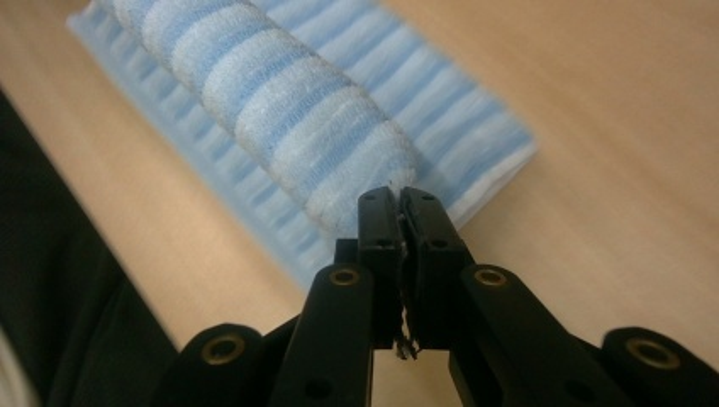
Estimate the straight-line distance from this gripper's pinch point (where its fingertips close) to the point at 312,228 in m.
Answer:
0.086

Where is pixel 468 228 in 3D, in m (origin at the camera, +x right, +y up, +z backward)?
(0.058, -0.013, -0.195)

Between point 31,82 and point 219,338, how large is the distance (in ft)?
0.883

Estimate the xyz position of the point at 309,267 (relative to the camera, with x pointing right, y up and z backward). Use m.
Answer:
(-0.025, -0.033, -0.190)

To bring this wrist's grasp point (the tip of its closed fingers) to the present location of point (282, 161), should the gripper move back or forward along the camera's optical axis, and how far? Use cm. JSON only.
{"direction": "forward", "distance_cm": 4.0}

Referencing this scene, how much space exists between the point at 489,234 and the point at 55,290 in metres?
0.264

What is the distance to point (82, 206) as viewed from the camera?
0.755ft

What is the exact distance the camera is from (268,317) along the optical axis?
0.620ft

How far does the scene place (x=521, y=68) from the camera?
0.214m

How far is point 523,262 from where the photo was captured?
0.189m

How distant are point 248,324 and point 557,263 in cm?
16.1

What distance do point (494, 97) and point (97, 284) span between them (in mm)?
263

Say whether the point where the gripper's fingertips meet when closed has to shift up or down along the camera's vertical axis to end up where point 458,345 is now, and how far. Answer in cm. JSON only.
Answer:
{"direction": "down", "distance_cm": 2.3}

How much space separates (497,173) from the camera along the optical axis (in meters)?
0.195

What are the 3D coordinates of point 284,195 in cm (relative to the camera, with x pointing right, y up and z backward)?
(-4.0, 0.4, -19.8)

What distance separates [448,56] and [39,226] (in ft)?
0.914

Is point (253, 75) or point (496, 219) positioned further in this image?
point (496, 219)

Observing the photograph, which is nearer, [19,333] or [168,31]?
[168,31]

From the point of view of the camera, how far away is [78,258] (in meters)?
0.232

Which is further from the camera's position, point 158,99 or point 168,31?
point 158,99

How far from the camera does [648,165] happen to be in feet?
0.646

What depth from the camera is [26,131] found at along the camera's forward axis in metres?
0.233

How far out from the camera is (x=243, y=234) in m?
0.200

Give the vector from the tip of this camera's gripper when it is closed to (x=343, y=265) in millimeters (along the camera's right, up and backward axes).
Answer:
(-12, -6, 35)

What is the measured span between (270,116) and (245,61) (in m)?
0.029
